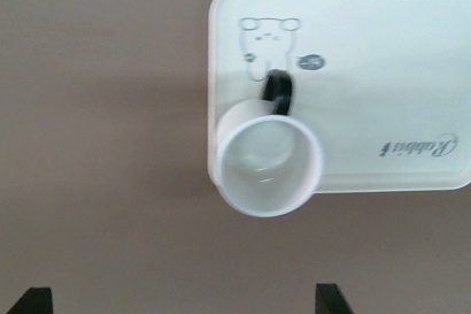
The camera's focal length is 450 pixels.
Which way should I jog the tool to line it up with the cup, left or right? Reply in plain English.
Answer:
The lateral correction needed for the cup is to the right.
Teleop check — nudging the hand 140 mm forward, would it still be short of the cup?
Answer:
yes
